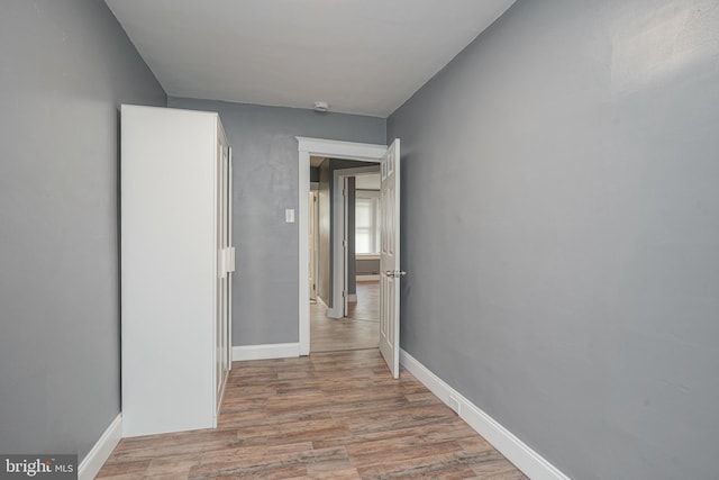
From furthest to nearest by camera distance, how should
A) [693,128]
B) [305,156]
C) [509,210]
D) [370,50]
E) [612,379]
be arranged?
1. [305,156]
2. [370,50]
3. [509,210]
4. [612,379]
5. [693,128]

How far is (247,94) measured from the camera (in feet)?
9.96

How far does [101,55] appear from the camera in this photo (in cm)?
179

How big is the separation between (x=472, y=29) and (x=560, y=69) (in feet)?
2.42

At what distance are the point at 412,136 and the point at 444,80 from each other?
0.60 metres

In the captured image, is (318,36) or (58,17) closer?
(58,17)

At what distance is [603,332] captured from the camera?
4.39ft

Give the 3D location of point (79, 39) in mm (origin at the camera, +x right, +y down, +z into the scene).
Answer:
(-1254, -895, 1563)

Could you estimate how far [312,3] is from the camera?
5.97 ft

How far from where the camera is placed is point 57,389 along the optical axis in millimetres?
1407

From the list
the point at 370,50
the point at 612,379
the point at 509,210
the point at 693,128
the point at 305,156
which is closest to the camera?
the point at 693,128

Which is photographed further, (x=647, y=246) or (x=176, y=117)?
(x=176, y=117)

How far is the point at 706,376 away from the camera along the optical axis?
1.04 metres

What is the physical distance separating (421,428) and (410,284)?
1239 mm

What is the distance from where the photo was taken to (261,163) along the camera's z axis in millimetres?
3287

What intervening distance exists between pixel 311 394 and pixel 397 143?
80.5 inches

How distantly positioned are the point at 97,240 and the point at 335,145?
220 cm

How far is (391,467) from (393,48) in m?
2.43

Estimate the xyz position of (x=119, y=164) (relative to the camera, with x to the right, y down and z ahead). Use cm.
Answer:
(-138, -43, 201)

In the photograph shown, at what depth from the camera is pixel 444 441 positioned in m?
2.00

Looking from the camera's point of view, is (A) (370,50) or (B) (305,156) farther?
(B) (305,156)

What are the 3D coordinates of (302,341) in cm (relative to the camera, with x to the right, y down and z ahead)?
(-55, 98, 340)

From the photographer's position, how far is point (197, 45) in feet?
7.36
